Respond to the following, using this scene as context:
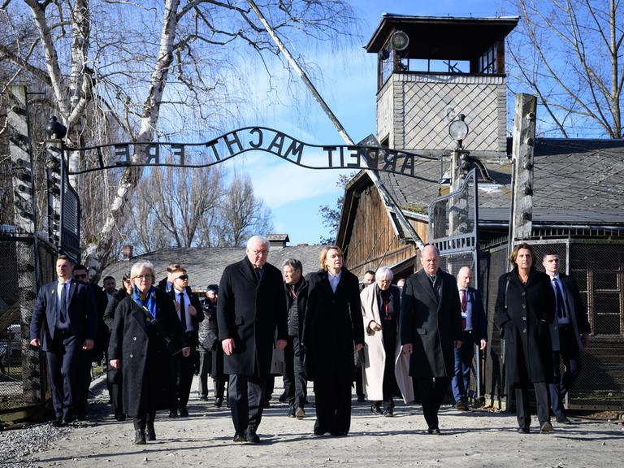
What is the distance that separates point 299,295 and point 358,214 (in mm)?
21346

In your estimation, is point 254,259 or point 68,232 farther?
point 68,232

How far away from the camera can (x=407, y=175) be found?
1480 cm

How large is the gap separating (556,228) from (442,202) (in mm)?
3551

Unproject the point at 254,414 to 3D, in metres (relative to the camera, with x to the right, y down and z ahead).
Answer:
(-0.55, 1.74, 8.78)

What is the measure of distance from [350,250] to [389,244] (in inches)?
285

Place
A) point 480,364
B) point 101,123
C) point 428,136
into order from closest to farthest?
point 480,364 → point 101,123 → point 428,136

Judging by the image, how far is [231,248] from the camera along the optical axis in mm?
56531

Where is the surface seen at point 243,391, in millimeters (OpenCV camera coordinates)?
(-662, 1516, 8789)

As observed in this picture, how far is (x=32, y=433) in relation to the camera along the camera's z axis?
32.1 feet

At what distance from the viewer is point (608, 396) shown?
11.7 meters

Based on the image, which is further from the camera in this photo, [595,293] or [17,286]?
[595,293]

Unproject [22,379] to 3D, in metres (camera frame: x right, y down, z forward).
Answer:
(-3.54, 1.77, 11.13)

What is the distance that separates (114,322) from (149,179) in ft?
165

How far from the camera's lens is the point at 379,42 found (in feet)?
96.7

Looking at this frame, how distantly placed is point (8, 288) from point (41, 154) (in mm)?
9599

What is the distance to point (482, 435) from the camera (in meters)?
9.25

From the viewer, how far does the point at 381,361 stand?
12016 mm

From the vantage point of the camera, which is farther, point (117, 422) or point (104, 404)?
point (104, 404)

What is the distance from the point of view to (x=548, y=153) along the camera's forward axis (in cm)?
2617

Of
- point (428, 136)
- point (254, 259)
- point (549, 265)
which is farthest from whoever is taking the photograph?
point (428, 136)

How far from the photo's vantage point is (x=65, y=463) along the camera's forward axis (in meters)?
7.73

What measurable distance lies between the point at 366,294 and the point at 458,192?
2.29 meters
